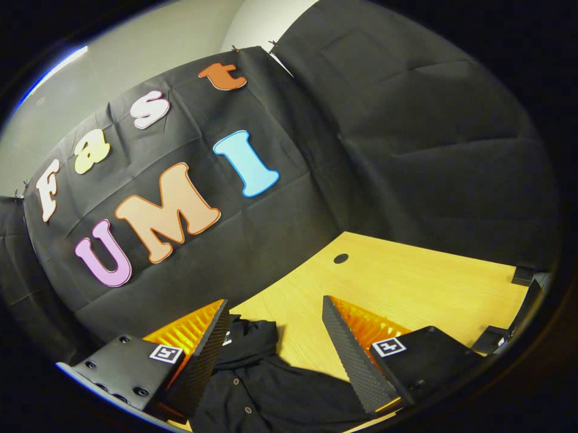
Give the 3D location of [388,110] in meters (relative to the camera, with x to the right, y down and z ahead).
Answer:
(0.420, -0.500, 0.630)

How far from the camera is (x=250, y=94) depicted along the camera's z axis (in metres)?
0.76

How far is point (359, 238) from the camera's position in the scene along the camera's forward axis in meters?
0.71

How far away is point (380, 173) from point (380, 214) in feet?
0.84

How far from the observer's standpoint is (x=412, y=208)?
0.85 meters

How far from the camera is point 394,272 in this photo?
0.44m

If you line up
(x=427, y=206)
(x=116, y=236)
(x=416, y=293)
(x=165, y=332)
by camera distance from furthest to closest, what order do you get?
(x=427, y=206), (x=116, y=236), (x=416, y=293), (x=165, y=332)

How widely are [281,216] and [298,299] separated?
1.257 ft

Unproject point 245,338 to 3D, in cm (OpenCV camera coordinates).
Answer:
(-9.4, 32.6, 37.8)

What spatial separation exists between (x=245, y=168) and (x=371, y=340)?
0.77m

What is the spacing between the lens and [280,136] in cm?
79.1

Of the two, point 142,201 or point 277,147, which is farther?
point 277,147

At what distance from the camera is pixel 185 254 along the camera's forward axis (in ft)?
2.23

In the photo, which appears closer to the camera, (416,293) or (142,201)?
(416,293)

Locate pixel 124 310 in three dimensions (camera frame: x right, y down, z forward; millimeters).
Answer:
(-734, 469, 561)

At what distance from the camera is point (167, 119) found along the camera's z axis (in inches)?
25.26

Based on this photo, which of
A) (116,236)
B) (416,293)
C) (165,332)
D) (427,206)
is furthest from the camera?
(427,206)

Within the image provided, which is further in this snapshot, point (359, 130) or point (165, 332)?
point (359, 130)

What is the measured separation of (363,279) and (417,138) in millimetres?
642

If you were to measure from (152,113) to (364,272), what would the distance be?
1.07 metres

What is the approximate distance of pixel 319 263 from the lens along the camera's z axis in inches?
26.78

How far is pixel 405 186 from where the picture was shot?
2.694ft

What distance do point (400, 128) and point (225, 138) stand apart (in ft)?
2.36
